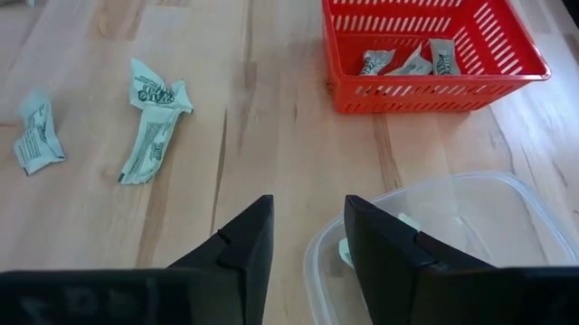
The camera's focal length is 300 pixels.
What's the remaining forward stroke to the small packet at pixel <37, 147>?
9.6 centimetres
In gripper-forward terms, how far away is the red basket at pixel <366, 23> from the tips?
19.9 centimetres
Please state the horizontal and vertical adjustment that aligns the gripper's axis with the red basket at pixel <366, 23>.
6.1 centimetres to the right, 7.8 centimetres up
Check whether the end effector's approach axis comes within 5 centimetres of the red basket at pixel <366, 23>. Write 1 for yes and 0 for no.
0
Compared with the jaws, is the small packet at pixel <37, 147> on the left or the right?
left
